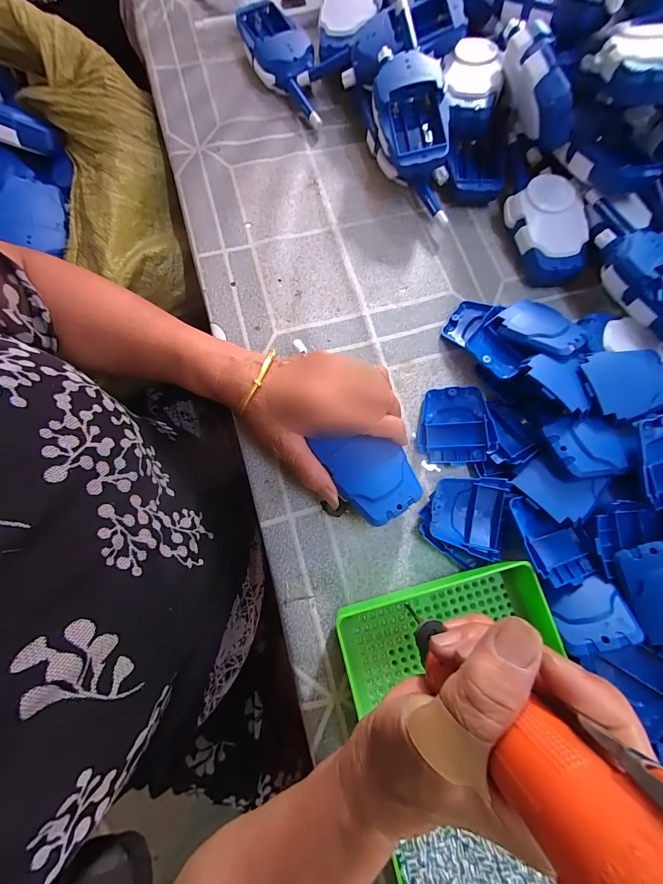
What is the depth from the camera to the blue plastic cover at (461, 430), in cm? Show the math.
Edge pixels: (416, 438), (496, 438)
Real size parallel to the image plane ≈ 6.9 cm
Apparent size = 496 - 416 = 80 px
Focal length ≈ 350 px
Depth = focal length * real size / apparent size = 350 * 6.9 / 80 = 30.2 cm
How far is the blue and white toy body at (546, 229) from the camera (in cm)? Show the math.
Edge pixels: (546, 173), (546, 287)
Real size parallel to the image plane ≈ 11.0 cm
Apparent size = 287 - 173 = 114 px
Depth = focal length * real size / apparent size = 350 * 11.0 / 114 = 33.8 cm
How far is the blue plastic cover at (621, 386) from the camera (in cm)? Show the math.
Edge pixels: (580, 367), (662, 367)
Real size parallel to the image plane ≈ 6.3 cm
Apparent size = 662 - 580 = 82 px
Depth = focal length * real size / apparent size = 350 * 6.3 / 82 = 26.9 cm
